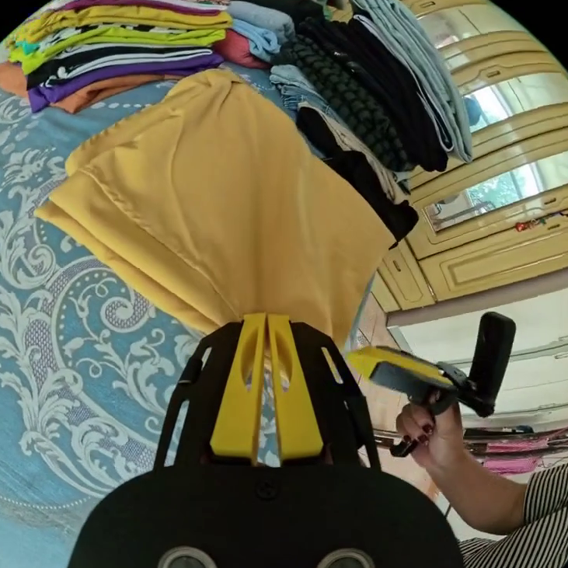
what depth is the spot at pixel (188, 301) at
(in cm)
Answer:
21.8 cm.
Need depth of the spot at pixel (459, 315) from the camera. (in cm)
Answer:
148.1 cm.
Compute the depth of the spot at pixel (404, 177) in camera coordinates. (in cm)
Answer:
59.6 cm.
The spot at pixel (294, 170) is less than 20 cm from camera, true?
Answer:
No.
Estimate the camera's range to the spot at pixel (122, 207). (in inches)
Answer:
7.6 in.
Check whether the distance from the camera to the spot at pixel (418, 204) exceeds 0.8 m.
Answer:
Yes.
